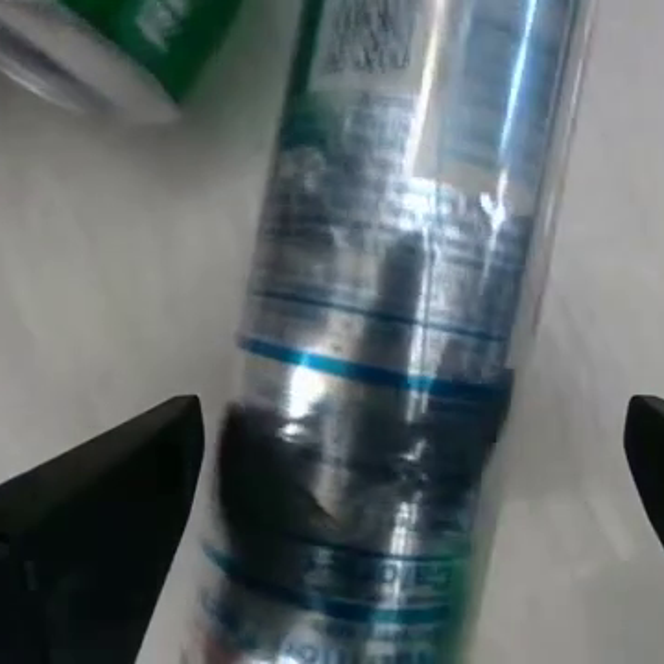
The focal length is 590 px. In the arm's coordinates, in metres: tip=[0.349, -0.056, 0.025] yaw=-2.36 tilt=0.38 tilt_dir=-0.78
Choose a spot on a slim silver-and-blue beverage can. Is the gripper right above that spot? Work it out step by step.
Slim silver-and-blue beverage can: at (382, 316)
Going straight down, the gripper lands at: (412, 433)
Offset right in the picture: about -0.006 m
Offset up in the picture: about 0.020 m
Picture right, in the arm's axes = (cos(yaw), sin(yaw)) = (cos(-2.36), sin(-2.36)) = (-0.710, -0.704)
Picture up, in the arm's axes = (-sin(yaw), cos(yaw)) = (0.704, -0.710)
Move = offset right * picture right + offset up * picture up = -0.006 * (-0.710, -0.704) + 0.020 * (0.704, -0.710) = (0.018, -0.010) m
Goal = tip + move = (0.349, -0.056) + (0.018, -0.010) = (0.367, -0.066) m
Distance to move = sqrt(0.018^2 + (-0.010)^2) = 0.021 m
Lined up (within 0.02 m)? 0.021 >= 0.02, so no
